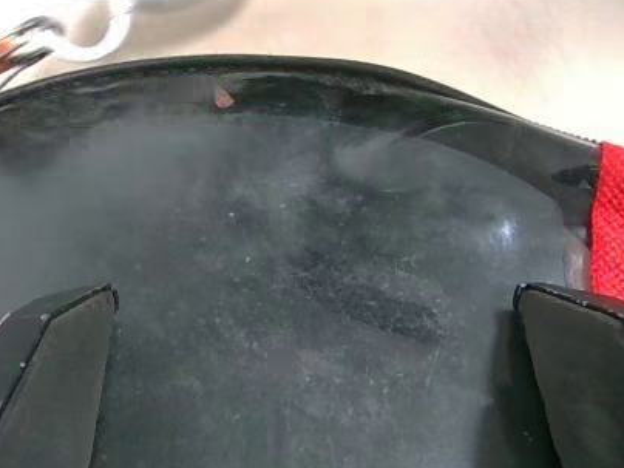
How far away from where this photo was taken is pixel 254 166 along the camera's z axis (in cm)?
12.9

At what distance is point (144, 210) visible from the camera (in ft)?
0.398

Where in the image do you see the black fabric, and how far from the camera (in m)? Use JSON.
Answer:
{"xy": [314, 221], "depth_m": 0.121}

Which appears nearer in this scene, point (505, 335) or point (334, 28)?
point (505, 335)

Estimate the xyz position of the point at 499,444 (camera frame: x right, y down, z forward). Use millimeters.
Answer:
(29, 33, 95)

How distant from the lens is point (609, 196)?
114 millimetres

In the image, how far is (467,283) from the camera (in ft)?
0.368

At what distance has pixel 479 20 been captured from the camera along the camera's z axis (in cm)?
17.7

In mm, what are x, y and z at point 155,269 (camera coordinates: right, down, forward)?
(-30, 7, 113)

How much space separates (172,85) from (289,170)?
3.7 centimetres

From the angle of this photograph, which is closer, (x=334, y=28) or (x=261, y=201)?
(x=261, y=201)

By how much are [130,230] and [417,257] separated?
0.056 m

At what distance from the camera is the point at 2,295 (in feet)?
0.356

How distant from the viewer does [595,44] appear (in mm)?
170

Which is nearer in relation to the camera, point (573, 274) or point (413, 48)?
point (573, 274)

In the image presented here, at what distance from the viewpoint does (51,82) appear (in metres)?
0.140

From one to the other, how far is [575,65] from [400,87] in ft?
0.191
